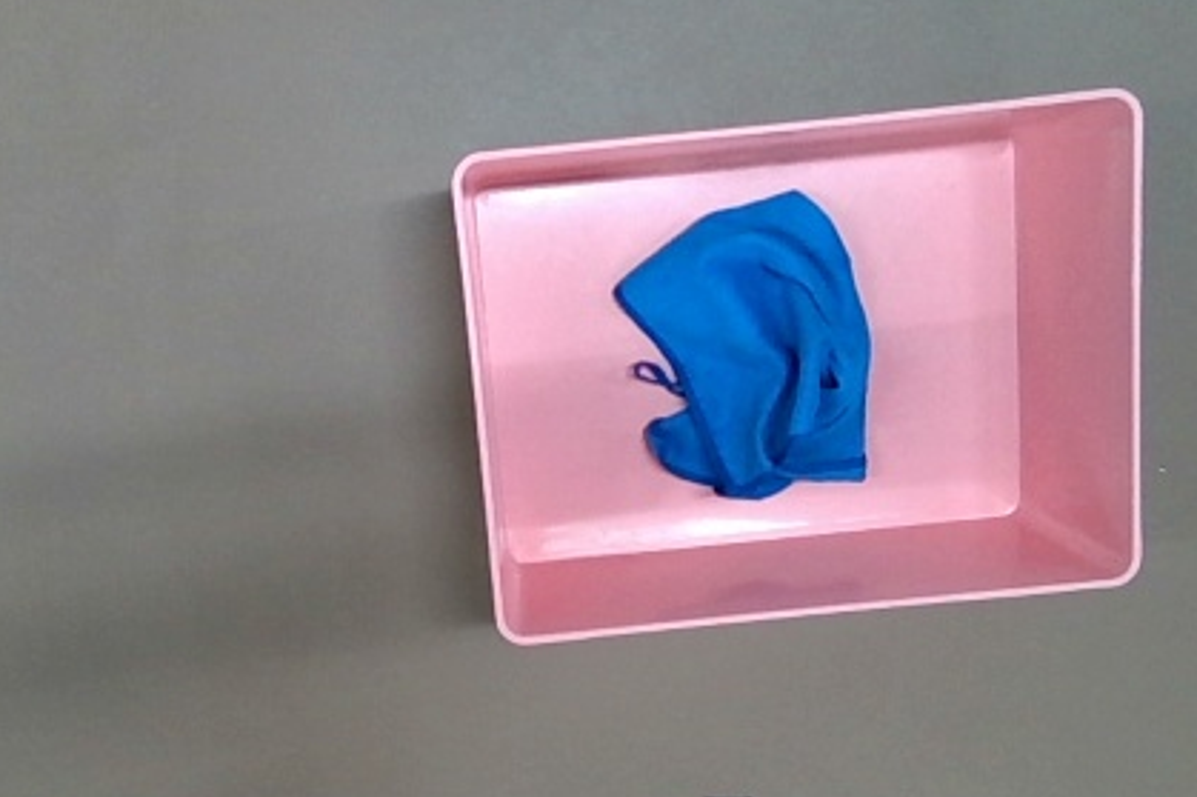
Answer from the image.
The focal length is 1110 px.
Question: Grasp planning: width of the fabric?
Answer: 12.7 cm

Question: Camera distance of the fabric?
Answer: 59.7 cm

